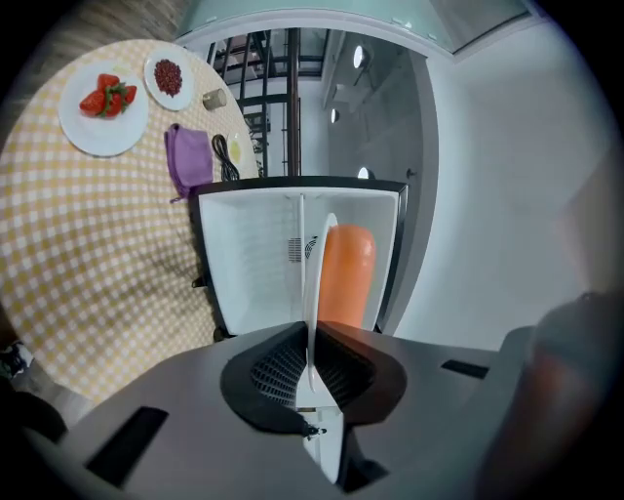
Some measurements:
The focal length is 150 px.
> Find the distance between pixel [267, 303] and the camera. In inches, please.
18.4 in or so.
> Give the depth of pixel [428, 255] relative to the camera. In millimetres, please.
1133 mm, roughly.
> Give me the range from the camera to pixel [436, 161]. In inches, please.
Roughly 33.7 in from the viewpoint.
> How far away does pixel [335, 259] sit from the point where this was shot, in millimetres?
Looks like 114 mm.
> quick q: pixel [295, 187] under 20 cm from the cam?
No
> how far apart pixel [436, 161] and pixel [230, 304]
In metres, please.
Straight line: 1.558 m.
